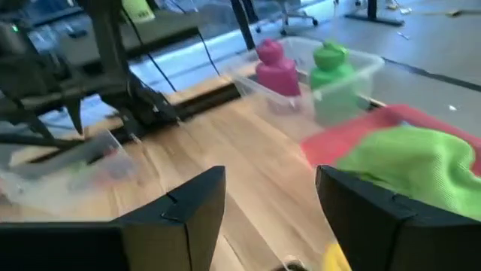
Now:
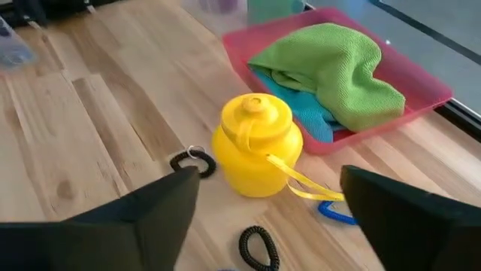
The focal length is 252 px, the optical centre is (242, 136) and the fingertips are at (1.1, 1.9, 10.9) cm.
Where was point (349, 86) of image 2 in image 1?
[449, 187]
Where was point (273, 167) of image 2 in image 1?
out of view
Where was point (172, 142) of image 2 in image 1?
[266, 254]
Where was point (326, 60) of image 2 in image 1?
[415, 163]
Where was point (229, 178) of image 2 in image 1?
out of view
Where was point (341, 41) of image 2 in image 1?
[427, 144]
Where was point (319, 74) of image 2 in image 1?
[411, 176]
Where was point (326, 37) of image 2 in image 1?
[410, 141]
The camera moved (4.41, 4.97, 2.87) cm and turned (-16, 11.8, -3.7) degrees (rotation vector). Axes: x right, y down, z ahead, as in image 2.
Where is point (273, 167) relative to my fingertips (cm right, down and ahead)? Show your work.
Same point in image 1: out of view, so can't triangulate
Depth by eye ~ 24.7 cm
Right of the camera = (x - centre x) * depth / focal length = (273 - 242) * 24.7 / 252 = 3.0 cm
Down from the camera = (y - centre y) * depth / focal length = (167 - 136) * 24.7 / 252 = 3.0 cm
From the fingertips = (right, down, depth) - fingertips = (3.0, 3.0, 24.7) - (1.1, 1.9, 10.9) = (1.9, 1.1, 13.8) cm
Is that point where the fingertips would close? no
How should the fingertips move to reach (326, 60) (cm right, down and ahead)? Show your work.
Same point in image 1: (415, 163)
Lens distortion: small
Corrected for the turn = (415, 163) rotated by (16, -11.8, 3.7) degrees = (348, 101)
Disparity in y = 101 - 60 = 41 px
Pixels from centre = 101 - 136 = -35 px
Depth = (focal length * move down - pixels from centre * move ahead) / disparity = (252 * 4.97 - (-35) * 2.87) / 41 = (1252.44 - (-100.45)) / 41 = 1352.89 / 41 = 33.0 cm
Right of the camera ~ 11.1 cm
Down from the camera ~ -10.0 cm
From the fingertips = (right, down, depth) - fingertips = (11.1, -10.0, 33.0) - (1.1, 1.9, 10.9) = (10.0, -11.9, 22.1) cm
Is that point where the fingertips would close? no
